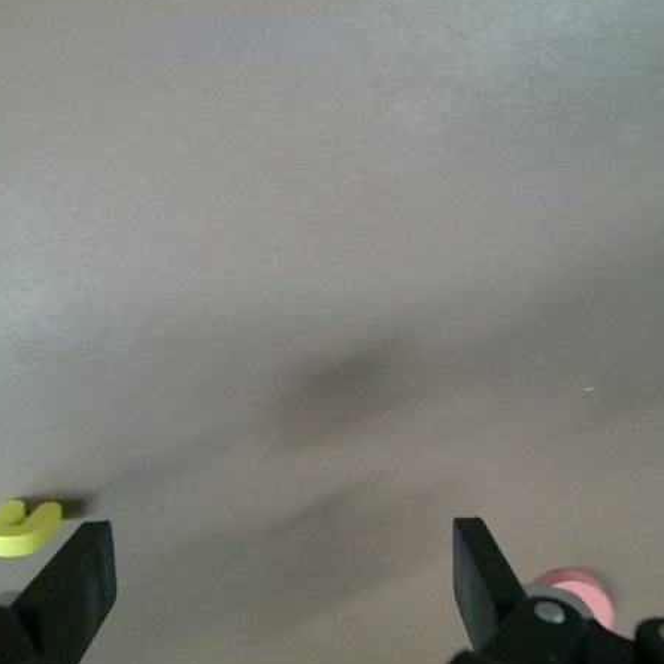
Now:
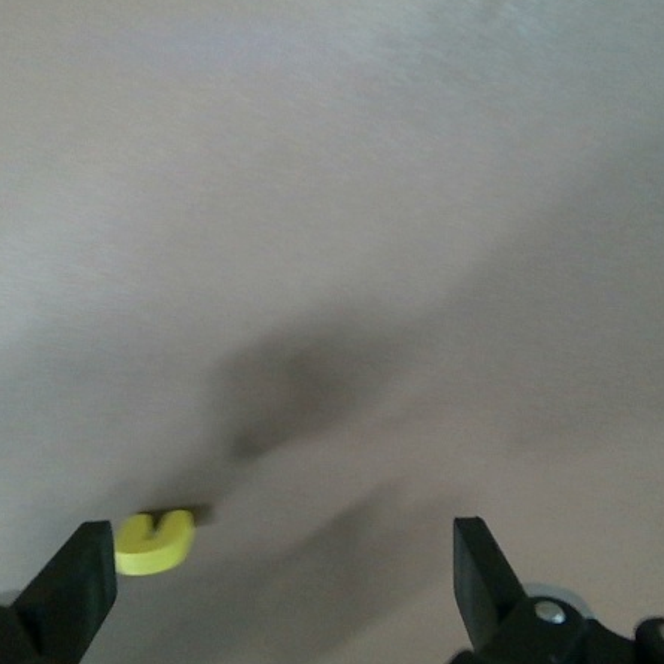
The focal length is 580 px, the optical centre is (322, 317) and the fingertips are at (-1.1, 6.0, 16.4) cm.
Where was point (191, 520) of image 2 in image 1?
[61, 512]
